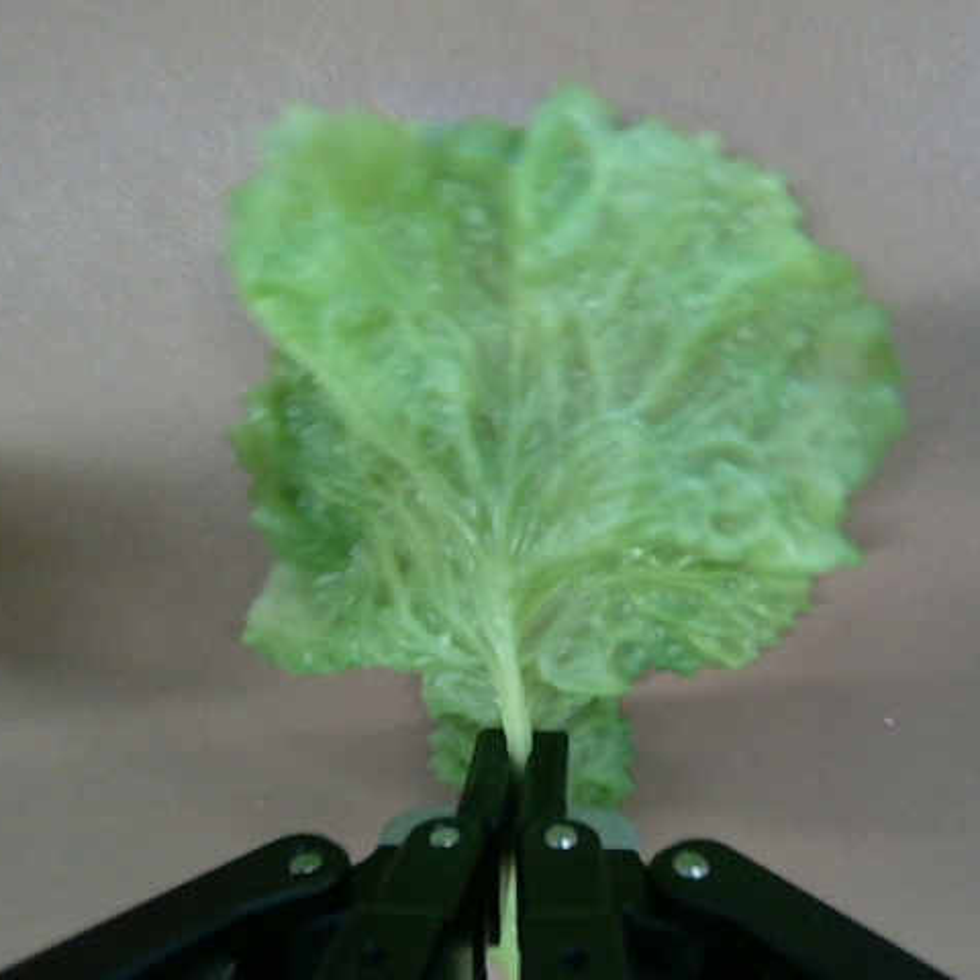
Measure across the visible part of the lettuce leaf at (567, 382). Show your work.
Real size ≈ 13.6 cm
Edges: (558, 93), (581, 803)
Apparent size = √((581 − 558)² + (803 − 93)²) = 710 px
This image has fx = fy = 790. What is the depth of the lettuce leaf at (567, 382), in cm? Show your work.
Distance from the camera = focal length × real size ÷ apparent size = 790 × 13.6 ÷ 710 = 15.1 cm
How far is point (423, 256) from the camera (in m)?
0.136
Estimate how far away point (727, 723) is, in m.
0.162
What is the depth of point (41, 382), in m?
0.156
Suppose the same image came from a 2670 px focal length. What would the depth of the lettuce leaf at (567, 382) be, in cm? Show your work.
Distance from the camera = focal length × real size ÷ apparent size = 2670 × 13.6 ÷ 710 = 51.1 cm
